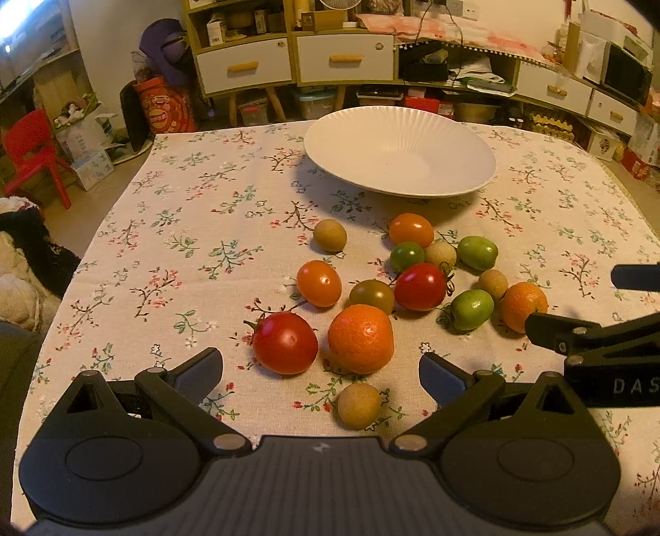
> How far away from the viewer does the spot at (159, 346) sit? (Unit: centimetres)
21.3 cm
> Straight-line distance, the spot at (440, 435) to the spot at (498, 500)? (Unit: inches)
1.0 in
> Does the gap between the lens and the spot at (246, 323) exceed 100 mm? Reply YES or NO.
YES
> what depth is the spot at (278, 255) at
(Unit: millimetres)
261 mm
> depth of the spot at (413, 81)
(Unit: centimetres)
97.7 cm
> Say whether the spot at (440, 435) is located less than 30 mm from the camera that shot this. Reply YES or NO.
NO
